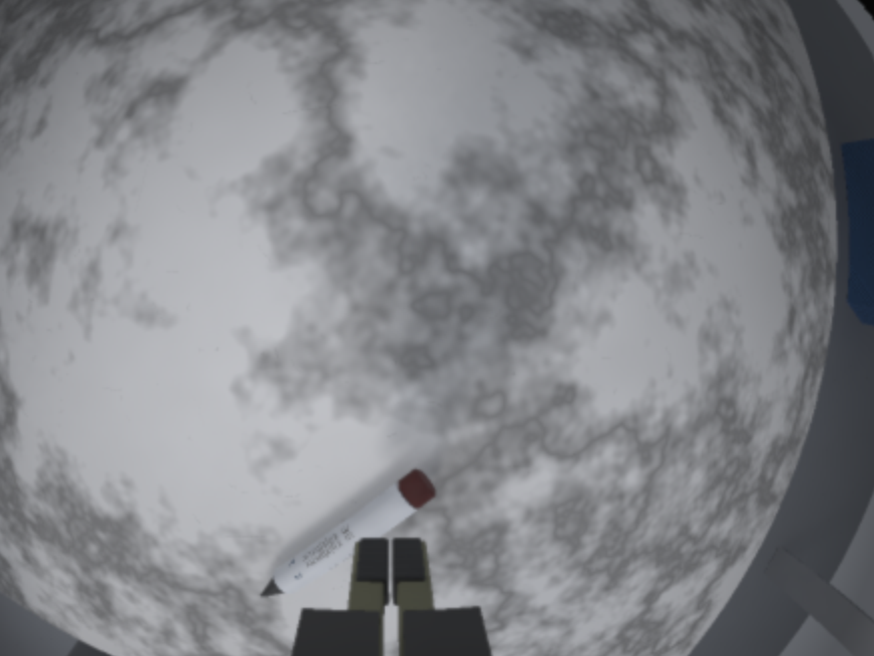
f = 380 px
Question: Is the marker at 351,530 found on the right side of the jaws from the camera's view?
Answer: no

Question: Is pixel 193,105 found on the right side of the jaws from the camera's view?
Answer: no

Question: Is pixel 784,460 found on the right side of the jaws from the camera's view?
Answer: yes

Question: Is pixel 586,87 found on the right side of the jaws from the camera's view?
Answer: yes

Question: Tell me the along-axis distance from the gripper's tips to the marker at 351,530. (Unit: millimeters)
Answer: Around 15 mm forward.

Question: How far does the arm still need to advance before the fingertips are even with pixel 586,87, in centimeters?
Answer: Approx. 4.0 cm.

